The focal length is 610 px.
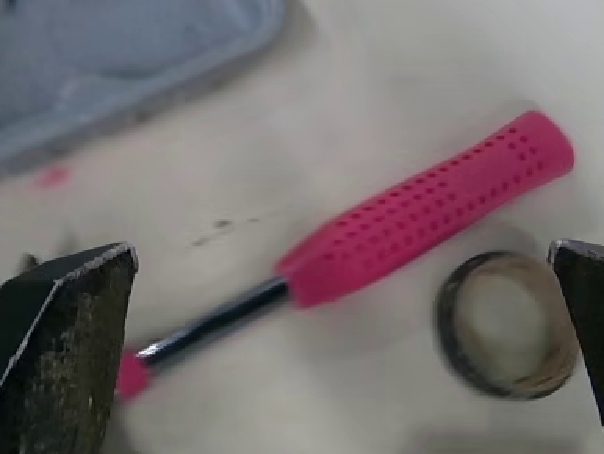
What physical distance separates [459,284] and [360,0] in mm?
108

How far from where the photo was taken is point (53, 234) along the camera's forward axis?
0.565ft

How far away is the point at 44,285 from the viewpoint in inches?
2.78

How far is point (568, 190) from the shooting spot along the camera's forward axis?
0.210 meters

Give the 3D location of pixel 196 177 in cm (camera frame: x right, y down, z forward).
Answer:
(-3.2, -1.5, 18.5)

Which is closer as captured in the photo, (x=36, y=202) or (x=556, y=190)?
(x=36, y=202)

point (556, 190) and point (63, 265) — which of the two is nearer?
point (63, 265)

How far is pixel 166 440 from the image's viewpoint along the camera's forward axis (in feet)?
0.524

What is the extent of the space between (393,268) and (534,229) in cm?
5.4

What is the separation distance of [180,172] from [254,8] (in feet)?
0.196

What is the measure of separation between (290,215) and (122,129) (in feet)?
0.186

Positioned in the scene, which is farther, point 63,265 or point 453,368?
point 453,368

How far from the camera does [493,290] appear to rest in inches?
7.41

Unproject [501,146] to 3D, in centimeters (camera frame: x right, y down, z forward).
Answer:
(6.2, -2.5, 19.4)

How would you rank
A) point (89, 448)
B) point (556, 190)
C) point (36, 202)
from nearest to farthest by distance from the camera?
1. point (89, 448)
2. point (36, 202)
3. point (556, 190)

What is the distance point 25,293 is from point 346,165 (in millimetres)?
140

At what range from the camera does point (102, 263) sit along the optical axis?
0.088 metres

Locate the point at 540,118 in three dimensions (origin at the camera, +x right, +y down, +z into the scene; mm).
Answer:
(77, -35, 201)

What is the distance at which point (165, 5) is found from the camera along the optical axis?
19.8 centimetres

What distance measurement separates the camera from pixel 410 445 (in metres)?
0.172

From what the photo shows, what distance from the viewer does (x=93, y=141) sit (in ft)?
0.589

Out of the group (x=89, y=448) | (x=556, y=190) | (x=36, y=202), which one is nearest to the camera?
(x=89, y=448)

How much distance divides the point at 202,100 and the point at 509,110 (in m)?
0.108
